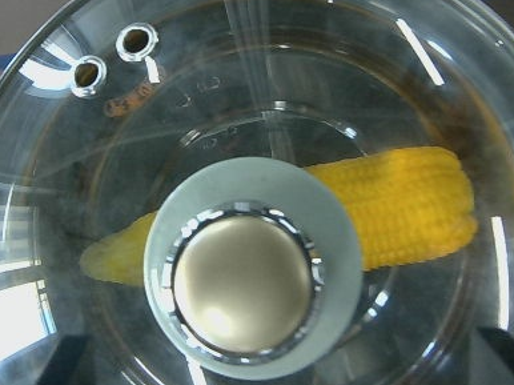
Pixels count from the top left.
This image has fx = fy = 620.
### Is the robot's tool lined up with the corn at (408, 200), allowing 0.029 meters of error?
no

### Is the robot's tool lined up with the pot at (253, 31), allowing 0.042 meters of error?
no

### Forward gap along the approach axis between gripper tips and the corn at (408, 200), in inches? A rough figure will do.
4 inches

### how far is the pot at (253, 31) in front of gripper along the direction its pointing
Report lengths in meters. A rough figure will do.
0.11 meters

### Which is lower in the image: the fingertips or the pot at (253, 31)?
the fingertips

